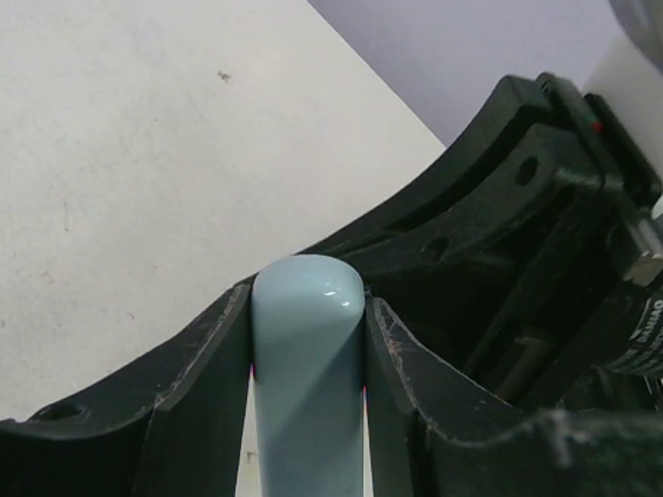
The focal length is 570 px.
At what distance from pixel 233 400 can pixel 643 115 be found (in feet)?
0.407

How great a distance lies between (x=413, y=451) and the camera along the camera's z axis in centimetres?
6.3

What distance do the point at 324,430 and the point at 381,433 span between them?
0.051m

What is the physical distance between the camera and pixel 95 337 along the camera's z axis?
1.111ft

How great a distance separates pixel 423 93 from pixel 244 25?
22.9 centimetres

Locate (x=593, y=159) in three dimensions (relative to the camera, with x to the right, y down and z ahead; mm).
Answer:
(64, -22, 138)

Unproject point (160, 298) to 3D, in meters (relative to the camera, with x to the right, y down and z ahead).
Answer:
(-0.112, 0.033, 0.373)

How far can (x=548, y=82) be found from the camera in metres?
0.169

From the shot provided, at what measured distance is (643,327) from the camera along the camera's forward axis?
162 millimetres

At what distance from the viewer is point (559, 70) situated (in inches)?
23.09

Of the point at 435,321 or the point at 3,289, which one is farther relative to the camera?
the point at 3,289

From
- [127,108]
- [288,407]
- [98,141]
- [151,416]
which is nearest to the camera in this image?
[151,416]

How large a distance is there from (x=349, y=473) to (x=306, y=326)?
4.7 cm

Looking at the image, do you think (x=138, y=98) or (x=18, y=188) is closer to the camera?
(x=18, y=188)

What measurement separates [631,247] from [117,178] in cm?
34.4

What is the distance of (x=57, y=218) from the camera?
0.356m

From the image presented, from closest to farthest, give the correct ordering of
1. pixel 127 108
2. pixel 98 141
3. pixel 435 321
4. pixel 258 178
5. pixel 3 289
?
pixel 435 321
pixel 3 289
pixel 98 141
pixel 127 108
pixel 258 178

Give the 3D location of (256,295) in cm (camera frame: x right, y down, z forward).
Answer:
(-1.8, 1.1, 13.5)

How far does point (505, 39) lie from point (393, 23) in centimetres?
12.3

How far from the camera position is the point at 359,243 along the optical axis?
0.182 m

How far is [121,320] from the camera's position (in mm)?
352

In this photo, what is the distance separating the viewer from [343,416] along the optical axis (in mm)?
144

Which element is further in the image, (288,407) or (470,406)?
(288,407)
